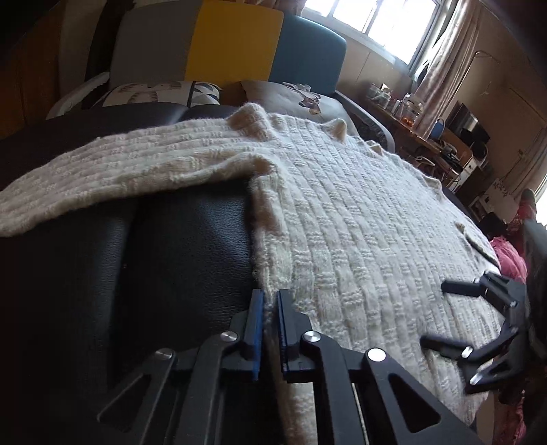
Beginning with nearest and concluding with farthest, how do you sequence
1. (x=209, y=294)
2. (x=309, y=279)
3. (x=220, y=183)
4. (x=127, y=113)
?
(x=209, y=294) → (x=309, y=279) → (x=220, y=183) → (x=127, y=113)

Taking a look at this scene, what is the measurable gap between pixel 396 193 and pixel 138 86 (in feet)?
2.833

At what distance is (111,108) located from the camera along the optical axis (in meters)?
0.247

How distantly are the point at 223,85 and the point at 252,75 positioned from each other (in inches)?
5.55

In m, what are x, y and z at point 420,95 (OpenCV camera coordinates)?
(1.178, -1.112, 1.024)

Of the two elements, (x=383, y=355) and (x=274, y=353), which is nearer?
(x=383, y=355)

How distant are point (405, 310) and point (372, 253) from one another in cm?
6.3

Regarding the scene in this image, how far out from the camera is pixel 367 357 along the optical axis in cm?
6.3

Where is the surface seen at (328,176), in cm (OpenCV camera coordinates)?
(7.0, -7.3, 23.4)

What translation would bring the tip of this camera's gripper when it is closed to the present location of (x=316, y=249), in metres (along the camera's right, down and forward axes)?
(0.036, -0.027, 0.026)

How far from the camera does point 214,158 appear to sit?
0.575 ft

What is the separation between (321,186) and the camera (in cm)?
21.4

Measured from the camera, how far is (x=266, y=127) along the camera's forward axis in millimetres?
238

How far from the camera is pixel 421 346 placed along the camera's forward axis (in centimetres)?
12.9

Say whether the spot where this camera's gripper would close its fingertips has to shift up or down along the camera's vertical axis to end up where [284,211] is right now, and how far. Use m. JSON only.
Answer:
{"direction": "up", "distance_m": 0.056}

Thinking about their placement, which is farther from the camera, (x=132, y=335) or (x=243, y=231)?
(x=243, y=231)

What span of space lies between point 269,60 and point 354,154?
2.540 feet

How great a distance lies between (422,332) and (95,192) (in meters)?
0.301

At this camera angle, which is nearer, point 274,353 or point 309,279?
point 274,353

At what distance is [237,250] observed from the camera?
5.48 inches

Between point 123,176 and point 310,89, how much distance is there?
103.8 cm

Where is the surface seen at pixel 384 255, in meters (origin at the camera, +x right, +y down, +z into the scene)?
(0.110, 0.016, 0.180)

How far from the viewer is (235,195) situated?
167 mm

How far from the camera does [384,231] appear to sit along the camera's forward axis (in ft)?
0.669

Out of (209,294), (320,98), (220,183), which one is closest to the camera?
(209,294)

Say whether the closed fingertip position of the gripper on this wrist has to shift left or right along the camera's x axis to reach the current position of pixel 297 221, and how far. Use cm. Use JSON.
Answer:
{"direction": "right", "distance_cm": 2.2}

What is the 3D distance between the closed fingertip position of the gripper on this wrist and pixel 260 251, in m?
0.028
